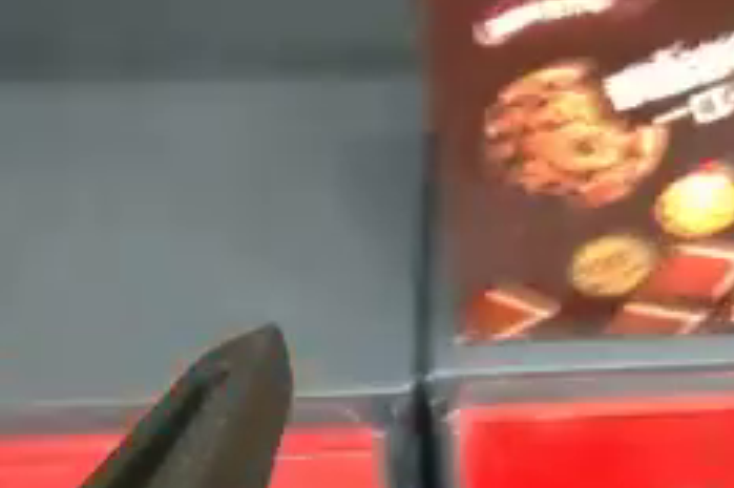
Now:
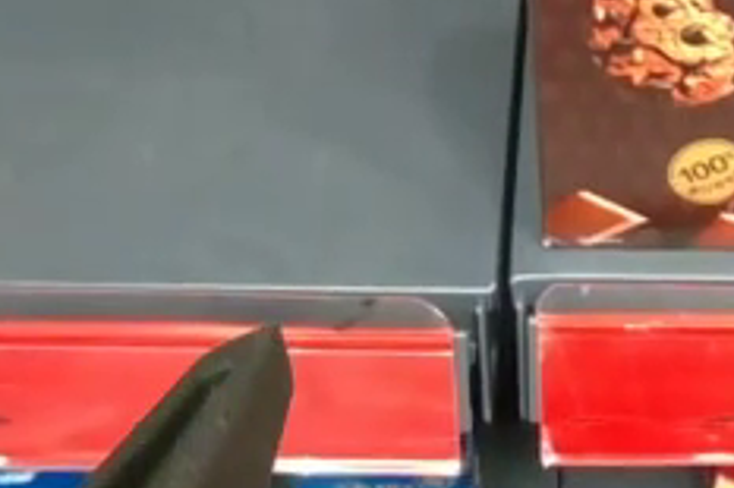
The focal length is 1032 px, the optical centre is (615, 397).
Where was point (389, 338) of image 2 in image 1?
[313, 440]
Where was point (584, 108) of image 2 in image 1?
[487, 215]
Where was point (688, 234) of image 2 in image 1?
[594, 325]
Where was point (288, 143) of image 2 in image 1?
[205, 250]
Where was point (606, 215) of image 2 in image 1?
[513, 312]
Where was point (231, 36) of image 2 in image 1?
[146, 146]
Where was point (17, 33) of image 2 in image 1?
out of view
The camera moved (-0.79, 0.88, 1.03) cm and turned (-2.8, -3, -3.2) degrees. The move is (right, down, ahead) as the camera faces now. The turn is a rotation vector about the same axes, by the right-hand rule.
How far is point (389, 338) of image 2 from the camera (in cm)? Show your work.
Same point in image 1: (313, 440)
Lens distortion: small
Corrected for the turn = (313, 440) rotated by (2.8, 3, 3.2) degrees = (370, 374)
Parallax in y = 374 - 338 = 36 px
Pixels from centre = 374 - 397 = -23 px
Depth = (focal length * move down - pixels from centre * move ahead) / parallax = (1032 * 0.88 - (-23) * 1.03) / 36 = (908.16 - (-23.69)) / 36 = 931.85 / 36 = 25.9 cm
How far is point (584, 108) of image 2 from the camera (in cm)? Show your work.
Same point in image 1: (487, 215)
Lens distortion: small
Corrected for the turn = (487, 215) rotated by (2.8, 3, 3.2) degrees = (552, 158)
Parallax in y = 158 - 108 = 50 px
Pixels from centre = 158 - 397 = -239 px
Depth = (focal length * move down - pixels from centre * move ahead) / parallax = (1032 * 0.88 - (-239) * 1.03) / 50 = (908.16 - (-246.17)) / 50 = 1154.33 / 50 = 23.1 cm
